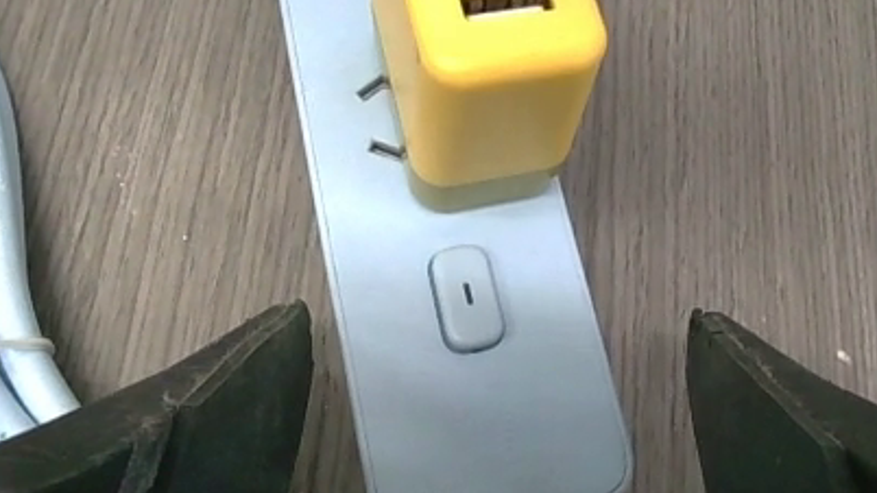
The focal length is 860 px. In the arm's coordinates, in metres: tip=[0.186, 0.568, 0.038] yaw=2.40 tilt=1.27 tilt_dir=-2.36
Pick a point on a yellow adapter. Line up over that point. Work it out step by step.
Yellow adapter: at (491, 29)
Spot straight below the gripper: (491, 333)
Error right in the picture ≈ -0.008 m
Error up in the picture ≈ 0.025 m
Picture right, in the arm's axes = (cos(yaw), sin(yaw)) = (cos(2.40), sin(2.40)) = (-0.737, 0.675)
Picture up, in the arm's axes = (-sin(yaw), cos(yaw)) = (-0.675, -0.737)
Move = error right · picture right + error up · picture up = -0.008 · (-0.737, 0.675) + 0.025 · (-0.675, -0.737) = (-0.011, -0.024) m
New position = tip + move = (0.186, 0.568) + (-0.011, -0.024) = (0.175, 0.544) m
Distance to move = √((-0.011)² + (-0.024)²) = 0.026 m
Lined up before the move (within 0.02 m)? 0.026 ≥ 0.02, so no
